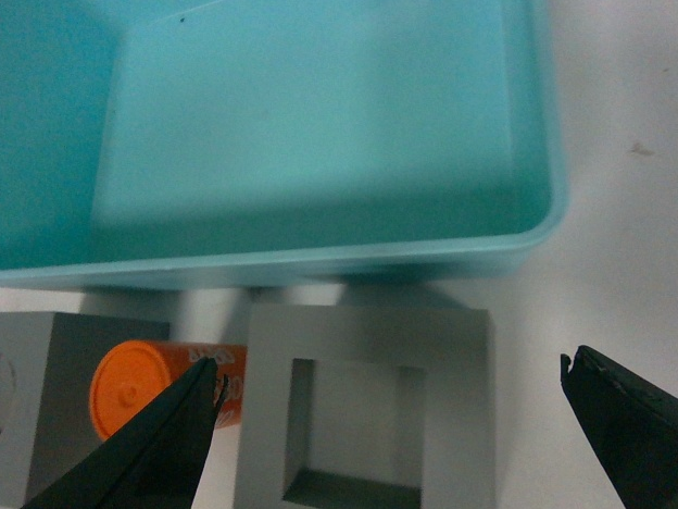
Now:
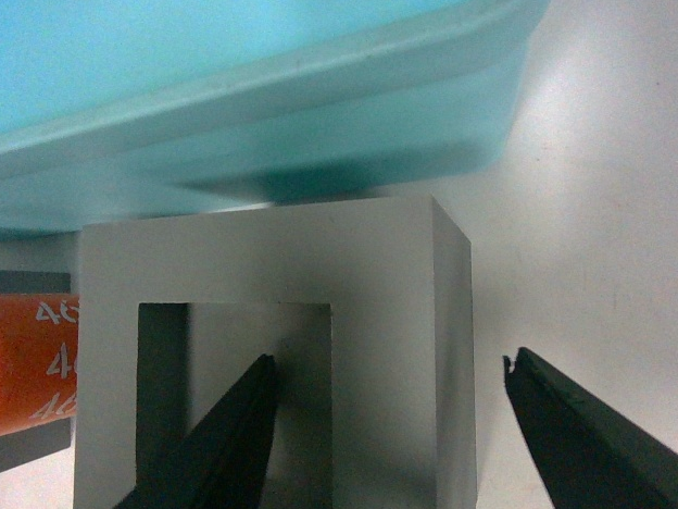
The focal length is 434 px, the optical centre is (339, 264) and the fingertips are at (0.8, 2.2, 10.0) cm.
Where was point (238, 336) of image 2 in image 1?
[350, 383]
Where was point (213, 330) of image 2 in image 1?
[332, 378]
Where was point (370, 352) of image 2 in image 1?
[451, 400]
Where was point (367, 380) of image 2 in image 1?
[449, 417]
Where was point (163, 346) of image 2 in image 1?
[301, 386]
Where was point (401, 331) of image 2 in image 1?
[471, 389]
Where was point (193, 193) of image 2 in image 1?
[301, 279]
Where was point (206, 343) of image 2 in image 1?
[327, 386]
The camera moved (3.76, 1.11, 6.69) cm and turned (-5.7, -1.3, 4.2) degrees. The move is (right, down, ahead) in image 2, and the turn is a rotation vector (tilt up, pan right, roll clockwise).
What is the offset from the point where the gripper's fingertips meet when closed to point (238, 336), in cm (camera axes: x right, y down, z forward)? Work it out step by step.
Same point in image 1: (350, 383)
Lens distortion: small
With the camera's turn undone = (350, 383) rotated by (5.7, 1.3, -4.2) degrees = (366, 336)
Disparity in x = 366 − 238 = 128 px
Pixels from centre = 366 − 339 = 27 px
Depth = (focal length × move right − pixels from centre × move ahead) / disparity = (434 × 3.76 − 27 × 6.69) / 128 = (1631.84 − 180.63) / 128 = 1451.21 / 128 = 11.3 cm
Right of the camera = (x − centre x) × depth / focal length = (238 − 339) × 11.3 / 434 = -2.6 cm
Down from the camera = (y − centre y) × depth / focal length = (336 − 264) × 11.3 / 434 = 1.9 cm
From the fingertips = (right, down, depth) − fingertips = (-2.6, 1.9, 11.3) − (0.8, 2.2, 10.0) = (-3.4, -0.3, 1.3) cm
Is that point where the fingertips would close? maybe
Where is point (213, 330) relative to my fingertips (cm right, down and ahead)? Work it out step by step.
Same point in image 1: (332, 378)
Lens distortion: small
With the camera's turn undone = (332, 378) rotated by (5.7, 1.3, -4.2) degrees = (349, 333)
Disparity in x = 349 − 213 = 136 px
Pixels from centre = 349 − 339 = 10 px
Depth = (focal length × move right − pixels from centre × move ahead) / disparity = (434 × 3.76 − 10 × 6.69) / 136 = (1631.84 − 66.9) / 136 = 1564.94 / 136 = 11.5 cm
Right of the camera = (x − centre x) × depth / focal length = (213 − 339) × 11.5 / 434 = -3.3 cm
Down from the camera = (y − centre y) × depth / focal length = (330 − 264) × 11.5 / 434 = 1.7 cm
From the fingertips = (right, down, depth) − fingertips = (-3.3, 1.7, 11.5) − (0.8, 2.2, 10.0) = (-4.1, -0.5, 1.5) cm
Is that point where the fingertips would close? maybe
